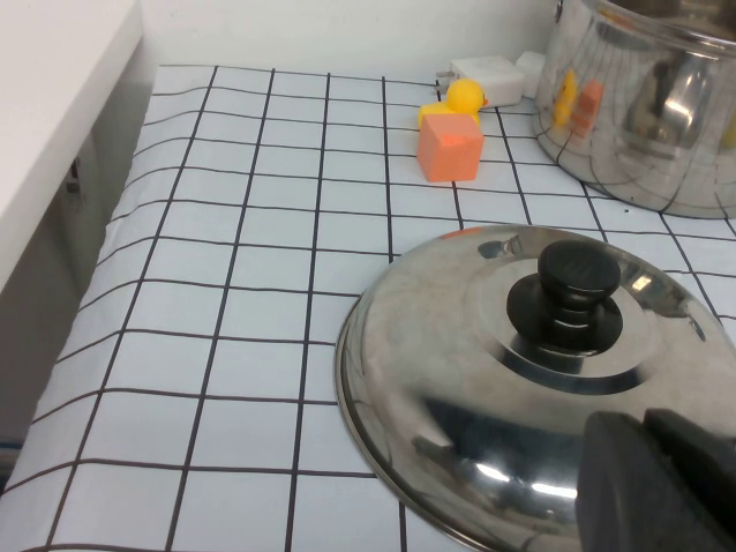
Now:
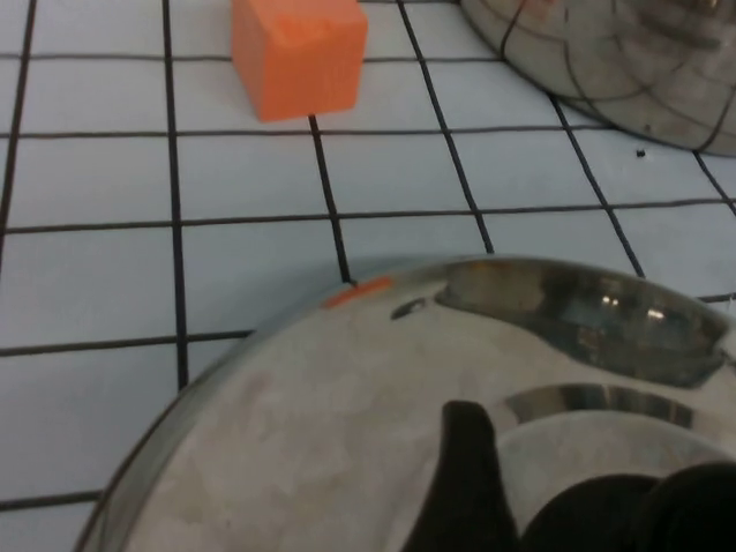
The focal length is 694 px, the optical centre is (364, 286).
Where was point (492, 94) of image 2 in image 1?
[549, 179]
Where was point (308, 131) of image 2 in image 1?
[451, 187]
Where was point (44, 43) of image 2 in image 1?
[330, 145]
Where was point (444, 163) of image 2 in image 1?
[518, 205]
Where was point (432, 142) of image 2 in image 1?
[513, 196]
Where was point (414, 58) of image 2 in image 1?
[509, 161]
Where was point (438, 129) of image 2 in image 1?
[517, 192]
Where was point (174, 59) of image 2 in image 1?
[389, 155]
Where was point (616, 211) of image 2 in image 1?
[606, 232]
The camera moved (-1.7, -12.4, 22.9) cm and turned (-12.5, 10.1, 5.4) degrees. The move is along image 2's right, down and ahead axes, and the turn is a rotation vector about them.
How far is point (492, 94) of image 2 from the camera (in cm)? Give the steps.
Match in image 1: (549, 179)
Lens distortion: small
Corrected for the turn = (549, 179) rotated by (12.5, -10.1, -5.4) degrees = (411, 10)
Parallax in y = 10 - 94 = -84 px
Pixels from centre = 10 - 286 = -276 px
Depth = (focal length * move down - pixels from centre * move ahead) / parallax = (694 * (-12.4) - (-276) * 22.9) / (-84) = (-8605.6 - (-6320.4)) / (-84) = -2285.2 / (-84) = 27.2 cm
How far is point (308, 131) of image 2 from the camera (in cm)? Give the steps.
Match in image 1: (451, 187)
Lens distortion: small
Corrected for the turn = (451, 187) rotated by (12.5, -10.1, -5.4) degrees = (312, 23)
Parallax in y = 23 - 131 = -108 px
Pixels from centre = 23 - 286 = -263 px
Depth = (focal length * move down - pixels from centre * move ahead) / parallax = (694 * (-12.4) - (-263) * 22.9) / (-108) = (-8605.6 - (-6022.7)) / (-108) = -2582.9 / (-108) = 23.9 cm
